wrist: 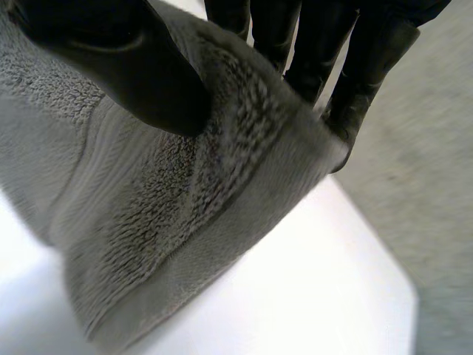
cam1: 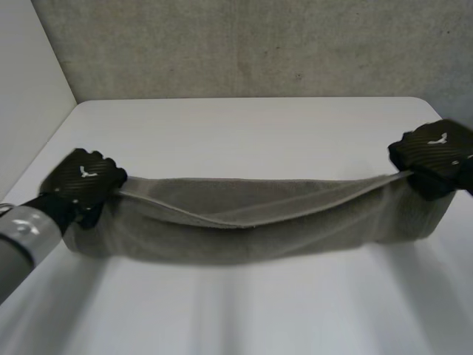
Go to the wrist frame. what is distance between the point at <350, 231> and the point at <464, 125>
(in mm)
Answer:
roughly 292 mm
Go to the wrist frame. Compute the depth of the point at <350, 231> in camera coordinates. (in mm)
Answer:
roughly 622 mm
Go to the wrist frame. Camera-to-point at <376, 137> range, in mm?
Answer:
roughly 635 mm
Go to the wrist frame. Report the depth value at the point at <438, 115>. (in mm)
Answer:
roughly 563 mm
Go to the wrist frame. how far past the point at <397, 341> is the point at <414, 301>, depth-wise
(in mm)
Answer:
roughly 119 mm
